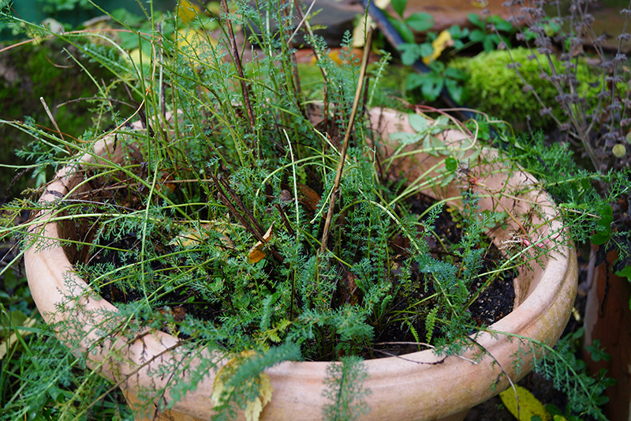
Compare the dried yellow leaf seen at (200, 237) with the pale yellow dried leaf seen at (252, 404): which one is closer to the camera? Answer in a sentence.
The pale yellow dried leaf is in front.
So how far away from us is the green leaf seen at (603, 226) in this picture? Report lengths in centimetres. Tell me briefly.
Around 46.4 centimetres.
Estimate how far from the lens pixel (5, 351) is. Report lengths in centimetres. Tell me briefly.
Somewhere near 64.3 centimetres.
Pixel (534, 193) — depth? Report lengths in centimetres. Answer in a sentence.
I'd estimate 53.1 centimetres.
How far away does pixel (103, 358) sit from the point where this was shot? Report lengths in centimetres. Tell me briefly.
38.2 centimetres, roughly.
How far is pixel (432, 140) from me, looking through this camera? Report lengths in centimetres. Answer in a sentence.
The depth is 62.9 centimetres.
